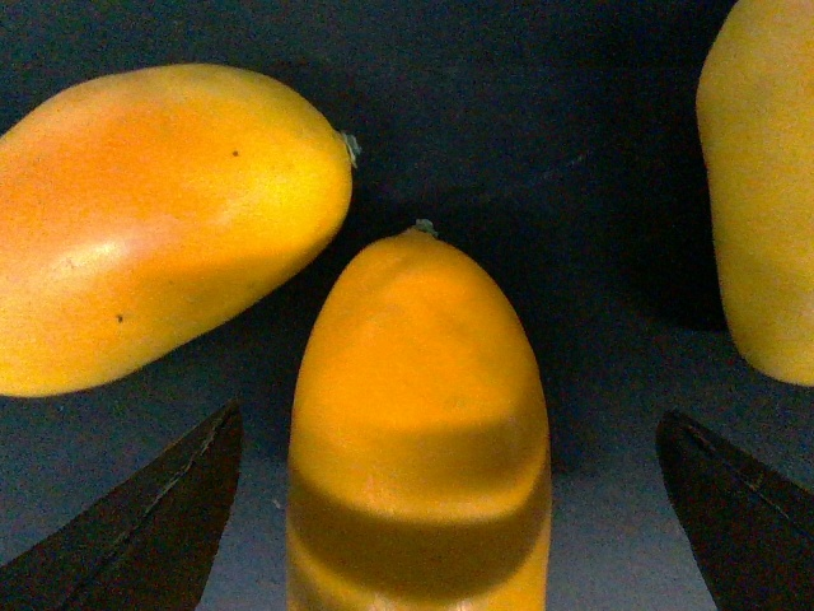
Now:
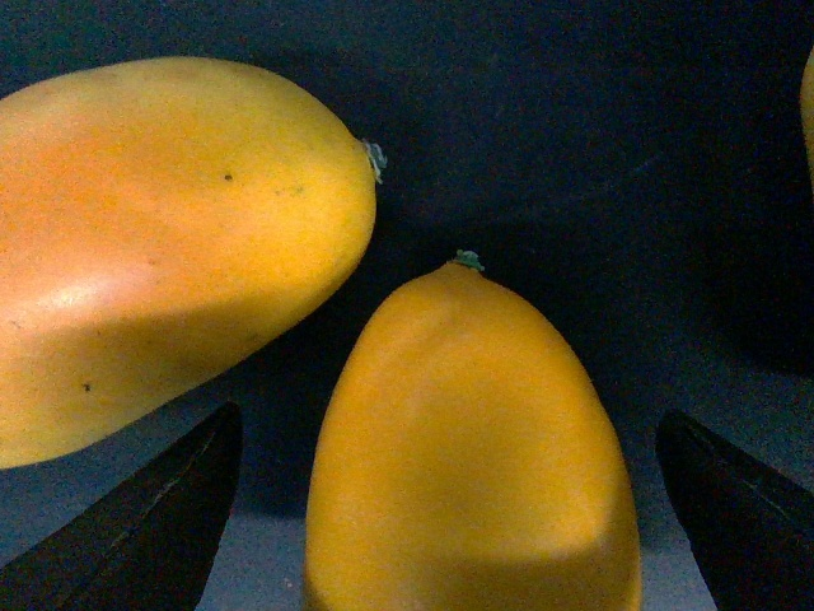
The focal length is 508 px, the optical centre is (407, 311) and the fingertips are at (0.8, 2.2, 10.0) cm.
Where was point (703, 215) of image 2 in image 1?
[625, 201]
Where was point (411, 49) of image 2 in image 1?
[387, 60]
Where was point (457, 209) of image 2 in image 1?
[422, 193]
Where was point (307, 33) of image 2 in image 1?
[302, 47]
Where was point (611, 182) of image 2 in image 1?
[549, 173]
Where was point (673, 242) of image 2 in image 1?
[599, 222]
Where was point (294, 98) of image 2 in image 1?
[287, 98]
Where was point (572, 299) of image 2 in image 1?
[519, 271]
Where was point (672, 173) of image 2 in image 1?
[600, 165]
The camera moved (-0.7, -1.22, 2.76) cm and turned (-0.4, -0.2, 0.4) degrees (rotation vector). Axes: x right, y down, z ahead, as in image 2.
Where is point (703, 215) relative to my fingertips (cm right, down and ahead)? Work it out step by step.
Same point in image 1: (625, 201)
Lens distortion: small
With the camera's turn undone = (625, 201) rotated by (0.4, 0.2, -0.4) degrees = (627, 196)
Disparity in x = 627 - 703 = -76 px
Pixels from centre = 627 - 407 = 220 px
Depth = (focal length · move right - pixels from centre · move ahead) / disparity = (508 · (-0.7) - 220 · 2.76) / (-76) = (-355.6 - 607.2) / (-76) = -962.8 / (-76) = 12.7 cm
Right of the camera = (x - centre x) · depth / focal length = (703 - 407) · 12.7 / 508 = 7.4 cm
Down from the camera = (y - centre y) · depth / focal length = (215 - 311) · 12.7 / 508 = -2.4 cm
From the fingertips = (right, down, depth) - fingertips = (7.4, -2.4, 12.7) - (0.8, 2.2, 10.0) = (6.6, -4.6, 2.7) cm
If I closed now, would that point be between the fingertips? no
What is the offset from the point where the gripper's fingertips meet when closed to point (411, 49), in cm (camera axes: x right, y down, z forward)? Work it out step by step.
Same point in image 1: (387, 60)
Lens distortion: small
With the camera's turn undone = (387, 60) rotated by (0.4, 0.2, -0.4) degrees = (387, 56)
Disparity in x = 387 - 411 = -24 px
Pixels from centre = 387 - 407 = -20 px
Depth = (focal length · move right - pixels from centre · move ahead) / disparity = (508 · (-0.7) - (-20) · 2.76) / (-24) = (-355.6 - (-55.2)) / (-24) = -300.4 / (-24) = 12.5 cm
Right of the camera = (x - centre x) · depth / focal length = (411 - 407) · 12.5 / 508 = 0.1 cm
Down from the camera = (y - centre y) · depth / focal length = (49 - 311) · 12.5 / 508 = -6.4 cm
From the fingertips = (right, down, depth) - fingertips = (0.1, -6.4, 12.5) - (0.8, 2.2, 10.0) = (-0.7, -8.6, 2.5) cm
If I closed now, would that point be between the fingertips? no
